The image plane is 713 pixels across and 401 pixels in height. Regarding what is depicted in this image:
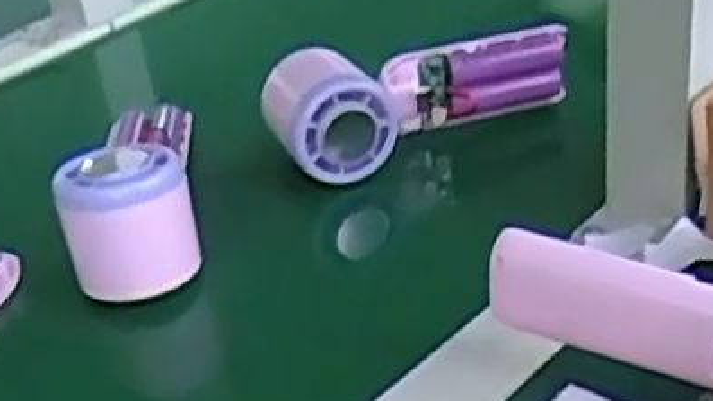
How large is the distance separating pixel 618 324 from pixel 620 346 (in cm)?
1.0

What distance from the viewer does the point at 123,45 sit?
31.43 inches

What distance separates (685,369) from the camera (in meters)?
0.42

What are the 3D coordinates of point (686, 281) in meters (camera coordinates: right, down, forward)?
(0.116, 0.028, 0.405)

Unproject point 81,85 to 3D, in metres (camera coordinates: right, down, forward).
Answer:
(-0.179, -0.075, 0.782)

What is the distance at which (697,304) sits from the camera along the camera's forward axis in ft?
1.32

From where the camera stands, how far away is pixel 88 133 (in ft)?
2.62

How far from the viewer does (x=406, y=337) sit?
25.63 inches

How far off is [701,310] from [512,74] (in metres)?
0.24

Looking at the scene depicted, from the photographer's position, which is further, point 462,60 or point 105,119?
point 105,119

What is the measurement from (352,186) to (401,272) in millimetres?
69

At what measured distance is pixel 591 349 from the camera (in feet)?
1.42

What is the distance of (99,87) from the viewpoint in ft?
2.60

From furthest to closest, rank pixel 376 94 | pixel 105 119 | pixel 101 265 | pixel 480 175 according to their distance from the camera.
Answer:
pixel 105 119 > pixel 480 175 > pixel 376 94 > pixel 101 265

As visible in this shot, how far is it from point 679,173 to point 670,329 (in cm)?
12.4

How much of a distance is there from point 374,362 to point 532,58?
0.19 m

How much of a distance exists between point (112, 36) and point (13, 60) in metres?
0.07

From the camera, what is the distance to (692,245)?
500mm

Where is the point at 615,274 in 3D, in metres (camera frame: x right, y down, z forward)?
(0.092, 0.026, 0.413)

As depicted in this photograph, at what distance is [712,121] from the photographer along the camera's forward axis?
1.519 feet

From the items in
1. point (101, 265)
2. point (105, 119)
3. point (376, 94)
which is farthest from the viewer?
point (105, 119)

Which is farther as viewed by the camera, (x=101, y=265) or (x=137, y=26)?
(x=137, y=26)

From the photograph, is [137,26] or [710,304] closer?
[710,304]
